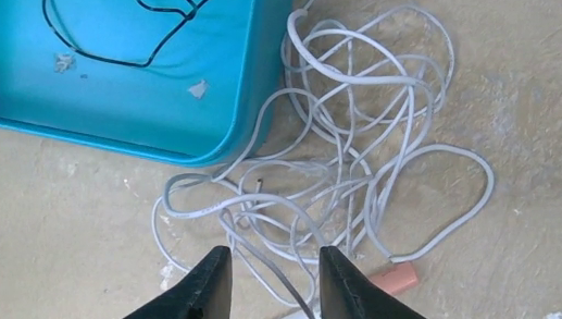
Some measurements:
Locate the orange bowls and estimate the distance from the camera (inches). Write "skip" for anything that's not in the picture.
skip
What depth would a depth sensor at the camera report for the point at [247, 97] (inches)?
6.9
i need the depth for the point at [30, 139]
In inches, please.
9.9
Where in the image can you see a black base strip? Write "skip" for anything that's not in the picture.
skip
